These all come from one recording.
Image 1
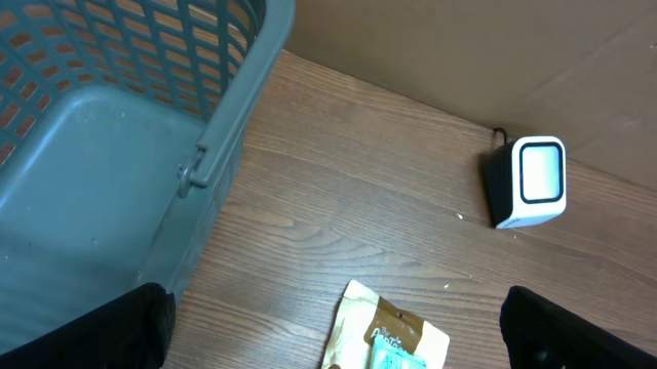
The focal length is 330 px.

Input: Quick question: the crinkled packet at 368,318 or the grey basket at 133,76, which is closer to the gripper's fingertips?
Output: the crinkled packet
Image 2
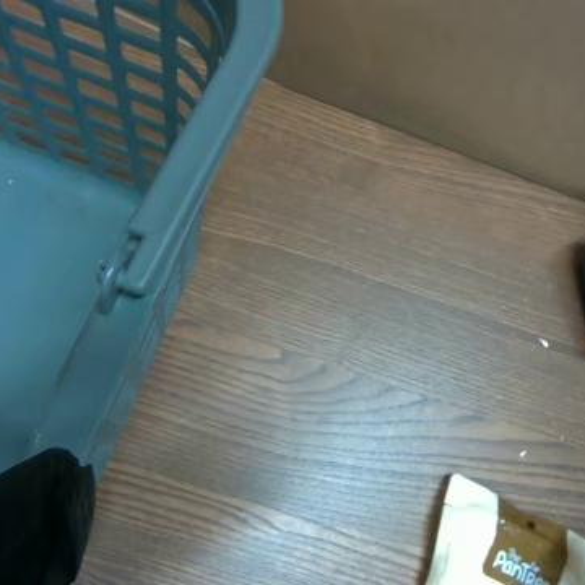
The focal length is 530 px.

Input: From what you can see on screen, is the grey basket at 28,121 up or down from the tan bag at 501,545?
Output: up
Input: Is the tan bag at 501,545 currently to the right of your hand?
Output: yes
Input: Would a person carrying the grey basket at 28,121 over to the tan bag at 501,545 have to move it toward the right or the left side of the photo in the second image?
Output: right
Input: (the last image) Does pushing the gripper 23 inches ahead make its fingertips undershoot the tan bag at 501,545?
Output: no
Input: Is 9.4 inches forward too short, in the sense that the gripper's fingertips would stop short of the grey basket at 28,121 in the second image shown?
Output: yes
